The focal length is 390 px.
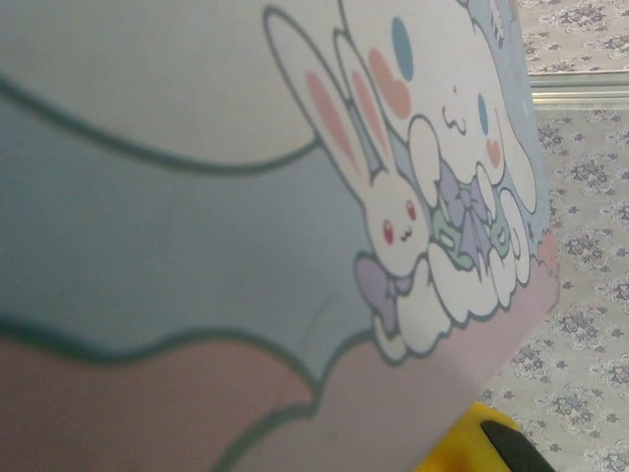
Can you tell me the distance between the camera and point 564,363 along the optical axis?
55.3cm

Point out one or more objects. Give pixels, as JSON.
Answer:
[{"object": "cartoon tin", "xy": [246, 197]}]

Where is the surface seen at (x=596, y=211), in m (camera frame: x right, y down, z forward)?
(0.416, -0.037, 0.574)

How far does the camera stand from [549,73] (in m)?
0.595

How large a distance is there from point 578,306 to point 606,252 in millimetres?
90

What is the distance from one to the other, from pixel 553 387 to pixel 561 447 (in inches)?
3.15

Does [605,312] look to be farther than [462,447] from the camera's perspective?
Yes

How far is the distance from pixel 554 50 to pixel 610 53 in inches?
2.86

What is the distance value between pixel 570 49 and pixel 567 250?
0.944 feet

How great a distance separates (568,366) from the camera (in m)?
0.552

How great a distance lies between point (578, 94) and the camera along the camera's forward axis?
0.594m

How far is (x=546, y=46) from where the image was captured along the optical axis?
0.541 meters

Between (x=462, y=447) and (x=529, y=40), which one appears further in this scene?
(x=529, y=40)

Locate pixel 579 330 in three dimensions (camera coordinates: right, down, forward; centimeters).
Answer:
(37.8, 13.7, 55.5)

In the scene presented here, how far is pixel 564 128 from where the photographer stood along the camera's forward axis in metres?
0.606

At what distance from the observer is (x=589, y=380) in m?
0.541

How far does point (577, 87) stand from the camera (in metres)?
0.592

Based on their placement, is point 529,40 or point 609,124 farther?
point 609,124
